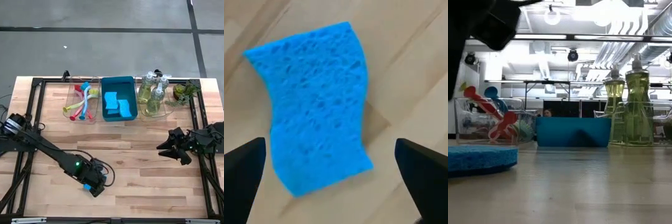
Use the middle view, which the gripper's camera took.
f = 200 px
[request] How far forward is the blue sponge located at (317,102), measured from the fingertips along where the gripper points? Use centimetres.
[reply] 2.9
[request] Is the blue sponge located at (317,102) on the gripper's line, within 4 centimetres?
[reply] Yes.
